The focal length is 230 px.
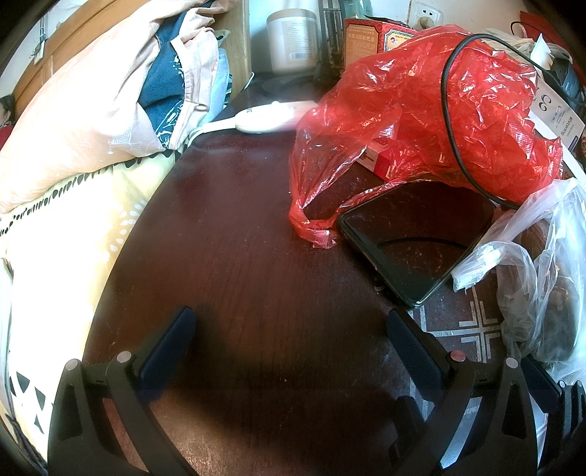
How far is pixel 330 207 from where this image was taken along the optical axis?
0.147 m

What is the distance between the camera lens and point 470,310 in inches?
3.75

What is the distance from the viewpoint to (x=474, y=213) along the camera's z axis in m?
0.129

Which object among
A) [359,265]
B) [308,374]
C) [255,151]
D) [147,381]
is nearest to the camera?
[147,381]

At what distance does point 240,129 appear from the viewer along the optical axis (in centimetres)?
19.8

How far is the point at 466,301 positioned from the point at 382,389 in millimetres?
72

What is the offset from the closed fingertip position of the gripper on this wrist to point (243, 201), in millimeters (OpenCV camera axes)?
(-32, -63, 20)

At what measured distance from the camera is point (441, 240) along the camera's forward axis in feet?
0.385

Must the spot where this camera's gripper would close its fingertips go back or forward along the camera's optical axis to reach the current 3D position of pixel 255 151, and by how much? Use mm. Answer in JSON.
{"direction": "forward", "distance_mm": 56}

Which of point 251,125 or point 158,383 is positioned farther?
point 251,125

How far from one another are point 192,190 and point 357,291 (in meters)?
0.138

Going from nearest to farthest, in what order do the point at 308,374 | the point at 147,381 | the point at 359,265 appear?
1. the point at 147,381
2. the point at 308,374
3. the point at 359,265

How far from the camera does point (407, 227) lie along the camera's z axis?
0.411 feet

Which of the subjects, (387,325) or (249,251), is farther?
(249,251)

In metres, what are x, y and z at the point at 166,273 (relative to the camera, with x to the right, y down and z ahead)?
(-0.076, 0.018, 0.121)

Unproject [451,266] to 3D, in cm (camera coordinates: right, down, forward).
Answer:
(9.3, 1.3, 10.6)

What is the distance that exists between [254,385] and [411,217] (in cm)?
13.2

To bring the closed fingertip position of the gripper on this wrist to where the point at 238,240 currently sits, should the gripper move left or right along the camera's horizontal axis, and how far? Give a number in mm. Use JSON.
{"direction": "left", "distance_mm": 31}

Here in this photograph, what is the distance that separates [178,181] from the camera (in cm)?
17.0

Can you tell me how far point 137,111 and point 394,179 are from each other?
22.2 centimetres

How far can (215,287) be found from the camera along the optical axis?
11.6 centimetres

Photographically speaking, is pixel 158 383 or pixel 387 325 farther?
pixel 387 325

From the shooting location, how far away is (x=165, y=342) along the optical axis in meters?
0.072

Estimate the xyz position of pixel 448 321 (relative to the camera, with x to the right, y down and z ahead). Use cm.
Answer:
(8.5, 4.2, 9.4)

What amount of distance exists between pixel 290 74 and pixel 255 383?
1.442 feet

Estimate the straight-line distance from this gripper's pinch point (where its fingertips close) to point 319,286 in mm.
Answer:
26

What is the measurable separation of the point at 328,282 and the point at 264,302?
3.5cm
